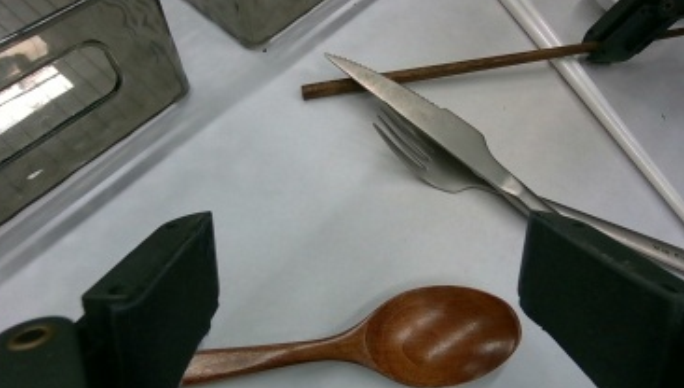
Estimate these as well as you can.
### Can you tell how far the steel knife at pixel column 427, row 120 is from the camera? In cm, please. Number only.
21.5

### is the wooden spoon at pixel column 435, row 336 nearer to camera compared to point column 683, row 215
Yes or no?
yes

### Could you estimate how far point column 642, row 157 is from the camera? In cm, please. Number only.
23.0

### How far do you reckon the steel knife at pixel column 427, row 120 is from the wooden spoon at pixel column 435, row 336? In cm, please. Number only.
10.9

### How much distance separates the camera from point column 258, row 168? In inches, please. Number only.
8.4

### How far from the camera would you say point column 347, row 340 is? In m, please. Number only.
0.171

